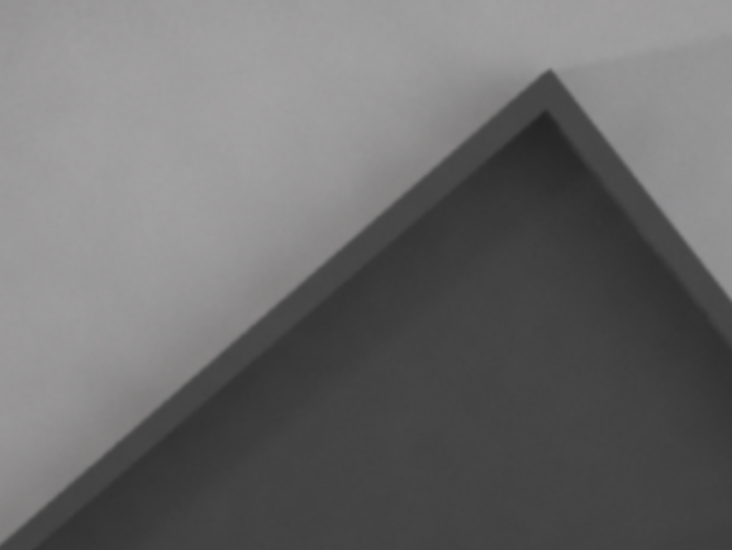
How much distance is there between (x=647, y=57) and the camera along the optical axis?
0.462ft

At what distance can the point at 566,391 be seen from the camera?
151 mm

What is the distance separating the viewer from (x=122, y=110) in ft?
0.51

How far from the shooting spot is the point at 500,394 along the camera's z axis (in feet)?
0.50

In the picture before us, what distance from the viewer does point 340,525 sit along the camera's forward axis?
0.16 metres
